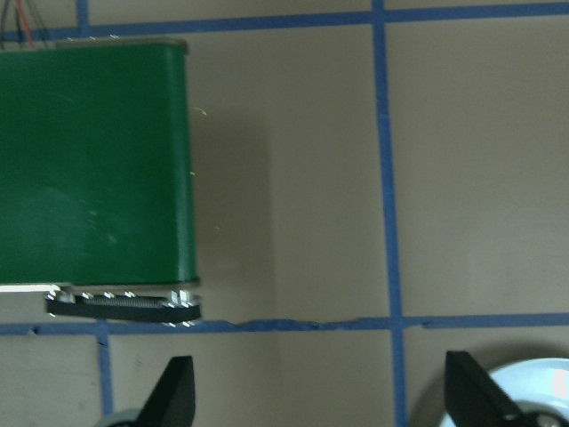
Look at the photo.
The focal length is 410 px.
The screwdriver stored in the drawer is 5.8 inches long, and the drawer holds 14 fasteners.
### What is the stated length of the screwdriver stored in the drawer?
The screwdriver is stated to be 5.8 inches long.

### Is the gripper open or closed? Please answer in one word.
Open

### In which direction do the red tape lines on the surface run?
The tape lines are blue, not red; they run both across and up the picture.

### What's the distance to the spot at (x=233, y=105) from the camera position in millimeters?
349 mm.

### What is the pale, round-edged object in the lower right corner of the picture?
It appears to be a plate, only part of which is in view.

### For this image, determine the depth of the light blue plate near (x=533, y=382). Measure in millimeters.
332 mm.

